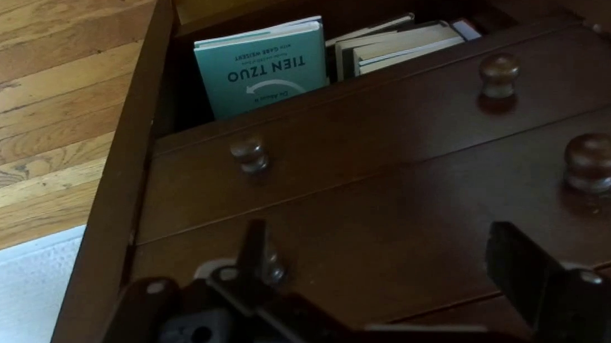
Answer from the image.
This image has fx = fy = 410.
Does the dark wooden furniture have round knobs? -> Yes, the dark wooden furniture has round knobs.
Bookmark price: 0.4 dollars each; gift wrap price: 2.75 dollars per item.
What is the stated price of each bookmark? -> The stated price of each bookmark is 0.4 dollars.
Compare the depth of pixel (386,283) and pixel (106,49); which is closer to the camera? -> Pixel (386,283) is nearer the lens.
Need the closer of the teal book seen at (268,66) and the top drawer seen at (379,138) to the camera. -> It looks like the top drawer is nearer.
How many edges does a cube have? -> A cube has twelve edges.
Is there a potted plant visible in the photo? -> No, there is no potted plant visible in the photo.
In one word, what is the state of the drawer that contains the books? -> Open
